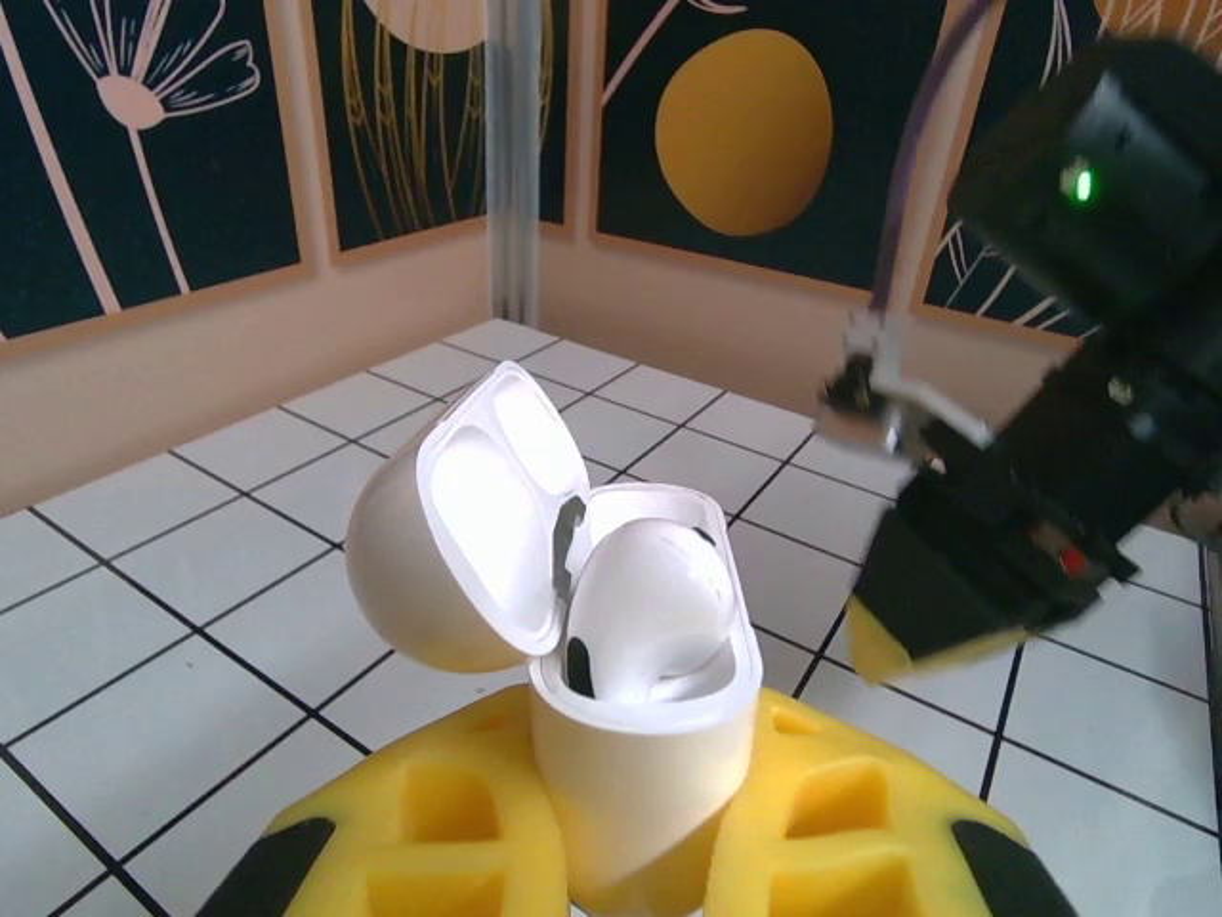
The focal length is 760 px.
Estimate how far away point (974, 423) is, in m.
0.282
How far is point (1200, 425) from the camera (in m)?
0.238
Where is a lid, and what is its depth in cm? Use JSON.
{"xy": [499, 459], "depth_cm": 7.8}
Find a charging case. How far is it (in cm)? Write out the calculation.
Position in the image: (478, 530)
Edges: (437, 419), (723, 803)
Apparent size = √((723 − 437)² + (803 − 419)²) = 479 px
Real size ≈ 4.3 cm
Distance = focal length × real size ÷ apparent size = 760 × 4.3 ÷ 479 = 6.8 cm
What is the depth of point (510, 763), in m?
0.070
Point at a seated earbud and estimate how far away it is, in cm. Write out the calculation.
Position in the image: (652, 612)
Edges: (572, 603), (731, 621)
Apparent size = √((731 − 572)² + (621 − 603)²) = 160 px
Real size ≈ 1.4 cm
Distance = focal length × real size ÷ apparent size = 760 × 1.4 ÷ 160 = 6.7 cm
